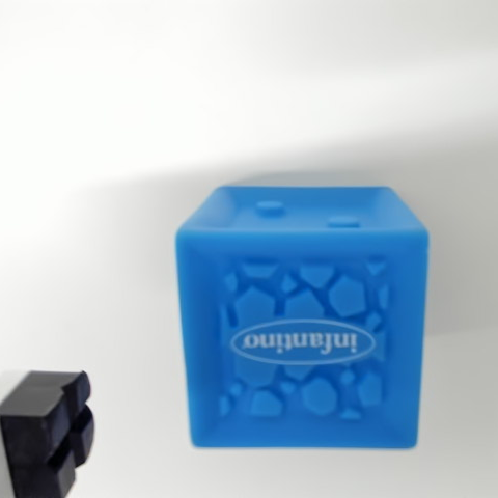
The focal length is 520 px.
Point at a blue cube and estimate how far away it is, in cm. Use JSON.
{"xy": [301, 279], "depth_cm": 11.4}
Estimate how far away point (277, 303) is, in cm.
11.5
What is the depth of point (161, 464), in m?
0.185
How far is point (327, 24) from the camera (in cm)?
14.4
